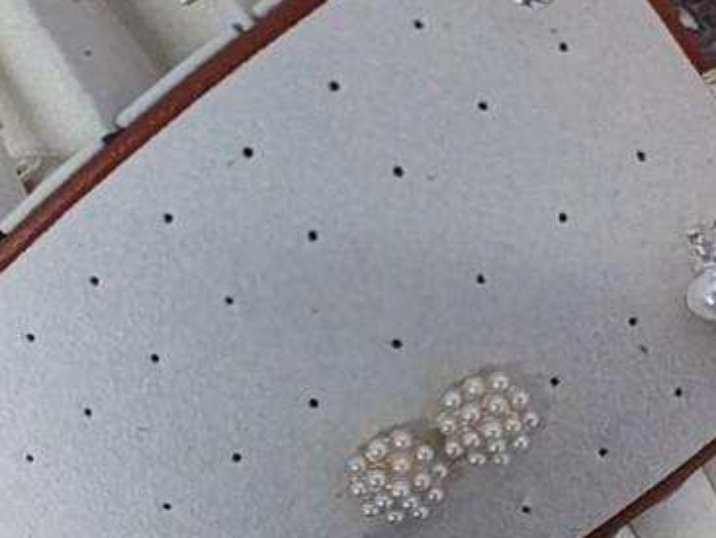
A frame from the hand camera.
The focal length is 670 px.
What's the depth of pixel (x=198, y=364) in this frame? About 9.2 centimeters.
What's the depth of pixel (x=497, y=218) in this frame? About 8.9 centimeters.
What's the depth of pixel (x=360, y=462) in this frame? About 9.3 centimeters.
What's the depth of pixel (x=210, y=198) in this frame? About 8.9 centimeters.
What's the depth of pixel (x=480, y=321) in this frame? About 9.1 centimeters.
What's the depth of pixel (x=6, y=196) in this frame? About 9.5 centimeters.
